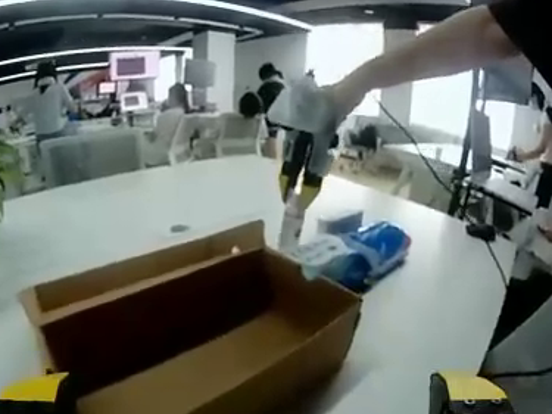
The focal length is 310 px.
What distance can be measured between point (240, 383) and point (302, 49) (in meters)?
6.51

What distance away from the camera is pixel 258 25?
586.2 centimetres

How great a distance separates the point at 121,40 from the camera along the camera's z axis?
5.47 meters

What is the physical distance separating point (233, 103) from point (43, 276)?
6.50 meters

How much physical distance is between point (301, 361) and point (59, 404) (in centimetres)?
21.1

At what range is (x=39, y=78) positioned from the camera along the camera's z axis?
1.90 m

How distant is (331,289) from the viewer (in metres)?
0.33

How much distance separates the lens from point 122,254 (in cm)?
52.3

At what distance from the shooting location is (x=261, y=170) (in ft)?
3.85

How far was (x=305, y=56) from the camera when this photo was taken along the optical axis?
18.871 ft

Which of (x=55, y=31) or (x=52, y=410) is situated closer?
(x=52, y=410)

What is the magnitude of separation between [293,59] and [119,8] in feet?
11.44

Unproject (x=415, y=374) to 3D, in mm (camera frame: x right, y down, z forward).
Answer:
(173, 193, 307)

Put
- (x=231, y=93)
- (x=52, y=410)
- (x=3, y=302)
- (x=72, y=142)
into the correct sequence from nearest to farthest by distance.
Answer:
1. (x=52, y=410)
2. (x=3, y=302)
3. (x=72, y=142)
4. (x=231, y=93)

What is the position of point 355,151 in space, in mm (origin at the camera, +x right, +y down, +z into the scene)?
(1247, -890, 4749)

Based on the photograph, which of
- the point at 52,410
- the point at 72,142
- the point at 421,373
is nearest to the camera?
the point at 52,410

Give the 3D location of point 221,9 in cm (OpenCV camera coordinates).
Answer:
(-90.1, -370.3, 490.9)

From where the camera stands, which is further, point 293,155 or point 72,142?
point 72,142

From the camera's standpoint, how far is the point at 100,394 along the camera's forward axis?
24.1 centimetres

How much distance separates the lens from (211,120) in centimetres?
308.0

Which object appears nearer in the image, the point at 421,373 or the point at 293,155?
the point at 421,373

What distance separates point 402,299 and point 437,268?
16.1 cm

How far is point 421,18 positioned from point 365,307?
18.320 feet
